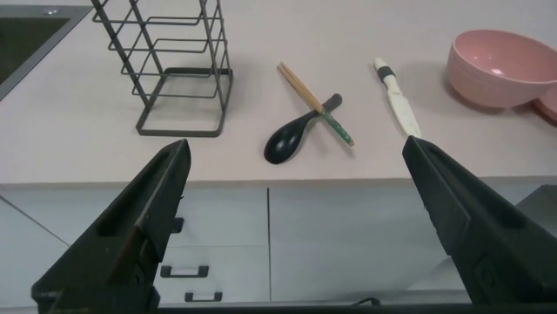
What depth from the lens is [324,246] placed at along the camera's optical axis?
563 millimetres

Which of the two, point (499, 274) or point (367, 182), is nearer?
point (499, 274)

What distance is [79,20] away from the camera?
628mm

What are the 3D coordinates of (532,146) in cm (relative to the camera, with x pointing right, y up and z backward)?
(36.9, 2.1, -40.6)

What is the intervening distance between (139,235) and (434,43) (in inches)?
27.85

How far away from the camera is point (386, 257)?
630 millimetres

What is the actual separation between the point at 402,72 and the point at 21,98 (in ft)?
2.10

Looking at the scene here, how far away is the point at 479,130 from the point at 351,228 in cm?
24.9

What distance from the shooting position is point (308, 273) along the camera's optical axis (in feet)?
2.31

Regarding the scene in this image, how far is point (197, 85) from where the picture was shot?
466 mm

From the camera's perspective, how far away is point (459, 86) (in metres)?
0.45

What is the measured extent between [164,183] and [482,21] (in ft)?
2.96

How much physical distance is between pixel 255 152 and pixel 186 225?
19.4cm

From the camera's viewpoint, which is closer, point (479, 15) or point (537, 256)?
point (537, 256)

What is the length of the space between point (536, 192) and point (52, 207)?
0.72 meters

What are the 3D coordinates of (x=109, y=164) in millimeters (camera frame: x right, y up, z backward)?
(-212, -5, -363)

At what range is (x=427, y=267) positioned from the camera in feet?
2.29

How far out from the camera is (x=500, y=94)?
1.311ft

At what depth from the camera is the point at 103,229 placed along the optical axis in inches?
3.08

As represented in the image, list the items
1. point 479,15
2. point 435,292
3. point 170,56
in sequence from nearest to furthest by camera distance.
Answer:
point 170,56 → point 479,15 → point 435,292

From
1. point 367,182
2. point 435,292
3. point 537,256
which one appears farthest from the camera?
point 435,292

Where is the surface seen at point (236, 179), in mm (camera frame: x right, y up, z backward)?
(-48, -22, -349)

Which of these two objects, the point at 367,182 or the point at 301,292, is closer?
the point at 367,182
